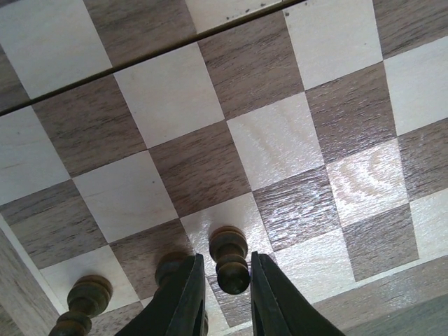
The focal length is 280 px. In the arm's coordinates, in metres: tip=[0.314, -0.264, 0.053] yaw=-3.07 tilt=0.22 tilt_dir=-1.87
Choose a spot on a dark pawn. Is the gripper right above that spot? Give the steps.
Dark pawn: pixel (229, 262)
Spot straight below the gripper: (228, 270)
Error right in the image: about 0.000 m
Error up in the image: about 0.004 m
Image right, in the arm's axes = (cos(yaw), sin(yaw)) = (cos(-3.07), sin(-3.07)) = (-0.997, -0.072)
Image up, in the arm's axes = (-sin(yaw), cos(yaw)) = (0.072, -0.997)
Move = error right * image right + error up * image up = 0.000 * (-0.997, -0.072) + 0.004 * (0.072, -0.997) = (0.000, -0.004) m
New position = tip + move = (0.314, -0.264) + (0.000, -0.004) = (0.314, -0.268) m
Distance to move = sqrt(0.000^2 + (-0.004)^2) = 0.004 m
Lined up (within 0.02 m)? 0.004 < 0.02, so yes
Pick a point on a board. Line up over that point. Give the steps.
Board: pixel (280, 140)
Spot straight below the gripper: (228, 270)
Error right in the image: about 0.022 m
Error up in the image: about 0.043 m
Image right, in the arm's axes = (cos(yaw), sin(yaw)) = (cos(-3.07), sin(-3.07)) = (-0.997, -0.072)
Image up, in the arm's axes = (-sin(yaw), cos(yaw)) = (0.072, -0.997)
Move = error right * image right + error up * image up = 0.022 * (-0.997, -0.072) + 0.043 * (0.072, -0.997) = (-0.019, -0.044) m
New position = tip + move = (0.314, -0.264) + (-0.019, -0.044) = (0.295, -0.308) m
Distance to move = sqrt((-0.019)^2 + (-0.044)^2) = 0.048 m
Lined up before moving (within 0.02 m)? 0.048 >= 0.02, so no
